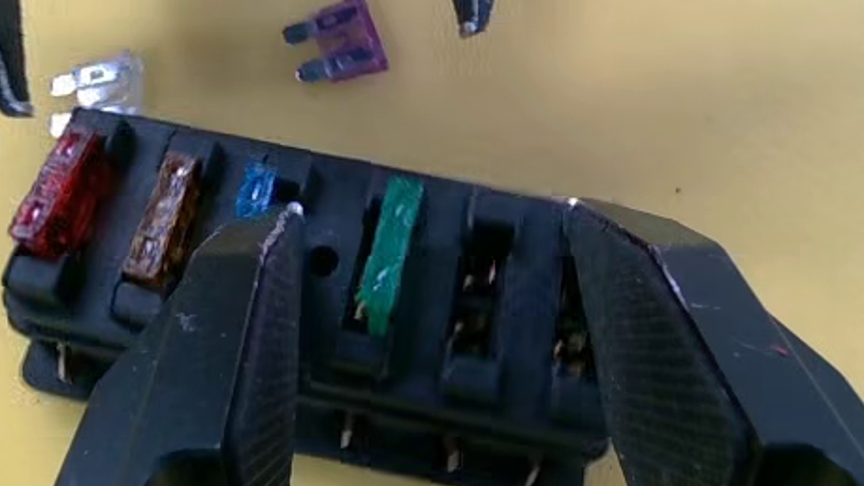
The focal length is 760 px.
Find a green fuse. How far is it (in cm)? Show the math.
Location: (390, 249)
Opposite edges: (369, 327), (406, 179)
Apparent span = sqrt((406 - 369)**2 + (327 - 179)**2) = 153 px
True span ~ 2.4 cm
Depth = focal length * true span / apparent span = 760 * 2.4 / 153 = 11.9 cm
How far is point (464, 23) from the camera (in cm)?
12.3
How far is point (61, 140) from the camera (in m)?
0.116
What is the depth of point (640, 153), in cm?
15.0
